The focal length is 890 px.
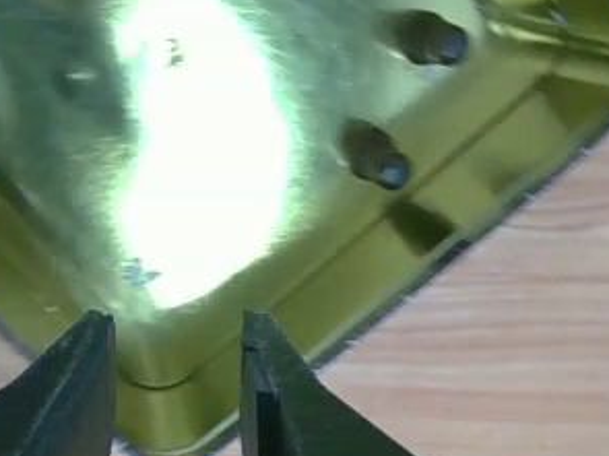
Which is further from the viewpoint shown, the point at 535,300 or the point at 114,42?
the point at 535,300

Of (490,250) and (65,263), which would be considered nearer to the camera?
(65,263)

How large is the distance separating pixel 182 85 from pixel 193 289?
62mm

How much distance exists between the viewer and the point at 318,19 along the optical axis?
0.835 feet

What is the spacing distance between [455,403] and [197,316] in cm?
9.6

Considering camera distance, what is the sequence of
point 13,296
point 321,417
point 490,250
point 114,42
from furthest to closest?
point 490,250 → point 114,42 → point 13,296 → point 321,417

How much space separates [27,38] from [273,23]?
0.069m

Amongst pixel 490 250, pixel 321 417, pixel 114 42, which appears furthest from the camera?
pixel 490 250

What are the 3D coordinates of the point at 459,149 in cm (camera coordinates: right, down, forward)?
(4.6, -2.4, 27.4)

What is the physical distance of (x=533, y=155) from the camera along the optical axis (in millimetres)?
244

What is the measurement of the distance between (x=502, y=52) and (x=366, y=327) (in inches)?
3.86

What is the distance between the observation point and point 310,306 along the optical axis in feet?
0.869

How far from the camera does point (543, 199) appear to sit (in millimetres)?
292

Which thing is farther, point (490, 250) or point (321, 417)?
point (490, 250)

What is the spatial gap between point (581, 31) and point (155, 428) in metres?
0.163

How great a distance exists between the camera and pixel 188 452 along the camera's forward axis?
23.0cm

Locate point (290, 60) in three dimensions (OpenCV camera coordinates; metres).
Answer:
(-0.005, -0.048, 0.256)

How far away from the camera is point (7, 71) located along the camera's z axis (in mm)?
236

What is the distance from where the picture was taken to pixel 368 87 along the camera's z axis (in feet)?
0.866

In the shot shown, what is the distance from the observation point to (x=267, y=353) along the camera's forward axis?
12.3 centimetres

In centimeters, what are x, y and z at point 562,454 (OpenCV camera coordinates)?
(8.9, 8.0, 32.3)

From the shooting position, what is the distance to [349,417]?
98 mm

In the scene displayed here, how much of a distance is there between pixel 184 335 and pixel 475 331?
0.318ft
